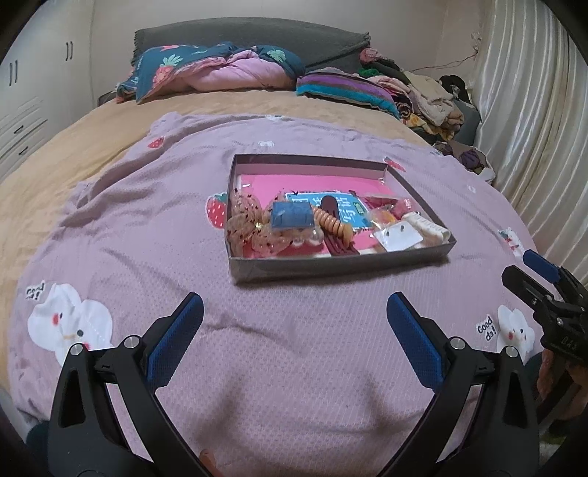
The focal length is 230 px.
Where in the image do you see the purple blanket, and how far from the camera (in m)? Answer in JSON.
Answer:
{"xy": [294, 349], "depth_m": 0.182}

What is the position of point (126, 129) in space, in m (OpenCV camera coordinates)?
(-0.573, -0.358, 0.554)

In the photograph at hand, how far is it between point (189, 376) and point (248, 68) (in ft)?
4.443

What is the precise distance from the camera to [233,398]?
14.1 cm

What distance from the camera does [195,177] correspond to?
13.13 inches

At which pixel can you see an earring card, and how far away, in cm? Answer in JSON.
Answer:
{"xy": [398, 234], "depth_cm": 27.3}

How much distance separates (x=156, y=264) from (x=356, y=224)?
0.875 feet

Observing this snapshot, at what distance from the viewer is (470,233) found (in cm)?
34.4

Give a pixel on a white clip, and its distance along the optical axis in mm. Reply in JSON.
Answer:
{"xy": [426, 225], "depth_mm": 278}

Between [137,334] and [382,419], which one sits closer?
[382,419]

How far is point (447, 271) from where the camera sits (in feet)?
0.887

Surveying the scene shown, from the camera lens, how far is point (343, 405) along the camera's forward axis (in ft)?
0.478

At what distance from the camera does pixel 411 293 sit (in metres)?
0.238

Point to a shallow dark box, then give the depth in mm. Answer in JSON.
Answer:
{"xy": [330, 263], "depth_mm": 222}

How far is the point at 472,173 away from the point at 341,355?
830 millimetres

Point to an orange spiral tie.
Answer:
(334, 224)

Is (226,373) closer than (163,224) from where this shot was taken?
Yes

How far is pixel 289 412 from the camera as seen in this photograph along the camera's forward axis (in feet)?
0.454

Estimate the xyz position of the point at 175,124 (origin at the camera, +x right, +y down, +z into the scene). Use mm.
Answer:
(-314, -290, 491)

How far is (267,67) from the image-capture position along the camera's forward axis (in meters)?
1.013

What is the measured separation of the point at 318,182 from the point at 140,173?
0.308m

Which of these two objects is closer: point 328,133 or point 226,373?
point 226,373
